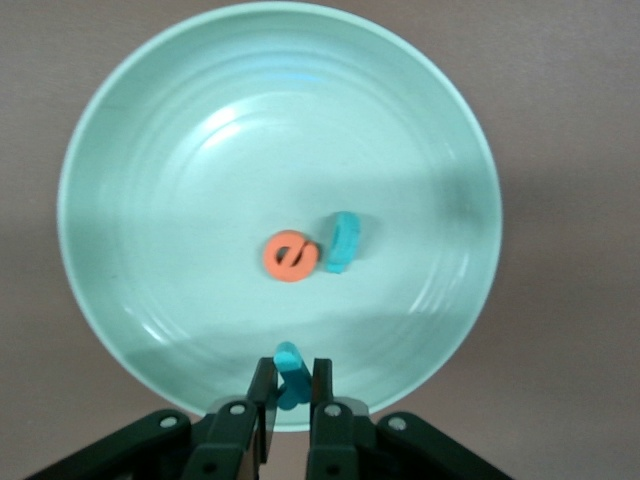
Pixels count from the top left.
**Check which of the teal letter located at [290, 372] and the point at [349, 340] is farther from the camera.**
the point at [349, 340]

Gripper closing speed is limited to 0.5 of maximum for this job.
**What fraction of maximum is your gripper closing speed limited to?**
0.5 of maximum

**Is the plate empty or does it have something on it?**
The plate has small colourful pieces on it.

**Please determine whether the point at [140, 72] is closer to the camera than the point at [549, 371]. Answer yes or no.**
yes

**What's the 3D distance the teal letter located at [290, 372] to the point at [180, 247], in mm? A rough figure will do.**
roughly 89 millimeters

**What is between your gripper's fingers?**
A small teal piece

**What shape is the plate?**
The plate is round.

**What is the distance between the camera and the point at [441, 52], in mm? A rough figure will do.**
roughly 182 millimeters

